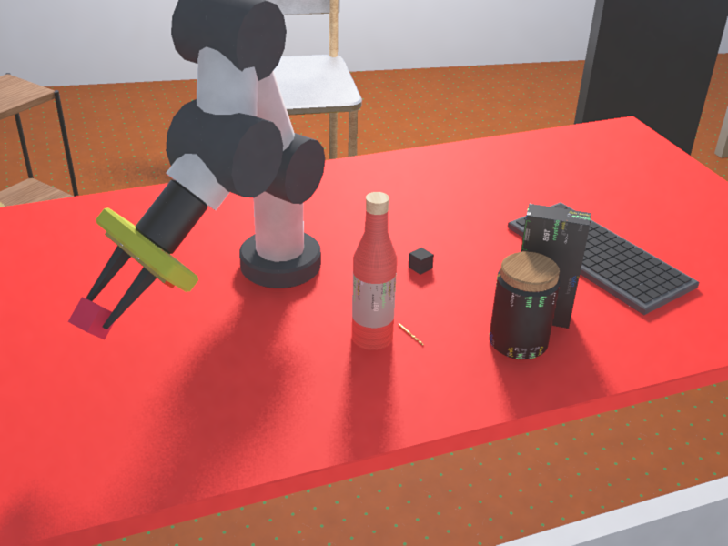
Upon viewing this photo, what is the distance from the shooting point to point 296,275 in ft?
4.334

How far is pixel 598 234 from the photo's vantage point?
1.453 meters

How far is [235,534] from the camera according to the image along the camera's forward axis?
1837 mm

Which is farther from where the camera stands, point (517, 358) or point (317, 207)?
point (317, 207)

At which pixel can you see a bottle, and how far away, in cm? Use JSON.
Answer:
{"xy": [374, 278], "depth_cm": 114.5}

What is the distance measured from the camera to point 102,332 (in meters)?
1.053

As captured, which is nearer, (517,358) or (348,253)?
(517,358)

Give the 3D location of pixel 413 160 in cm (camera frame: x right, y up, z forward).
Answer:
(9.8, 22.3, 169.8)

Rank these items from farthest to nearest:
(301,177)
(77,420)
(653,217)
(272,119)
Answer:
1. (653,217)
2. (301,177)
3. (272,119)
4. (77,420)

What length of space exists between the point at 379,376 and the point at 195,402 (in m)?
0.248

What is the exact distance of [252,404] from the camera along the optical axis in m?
1.118

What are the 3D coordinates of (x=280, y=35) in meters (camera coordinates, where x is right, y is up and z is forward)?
(-0.106, 0.303, 1.095)

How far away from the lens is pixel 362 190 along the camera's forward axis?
1.593m

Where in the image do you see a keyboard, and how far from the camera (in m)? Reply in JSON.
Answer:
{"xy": [626, 268], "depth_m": 1.369}

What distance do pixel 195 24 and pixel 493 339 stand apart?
0.582 metres

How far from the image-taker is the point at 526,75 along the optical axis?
402.7 cm

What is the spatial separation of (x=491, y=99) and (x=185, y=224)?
9.634ft

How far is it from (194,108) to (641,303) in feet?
2.359

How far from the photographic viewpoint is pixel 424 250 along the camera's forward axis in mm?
1378
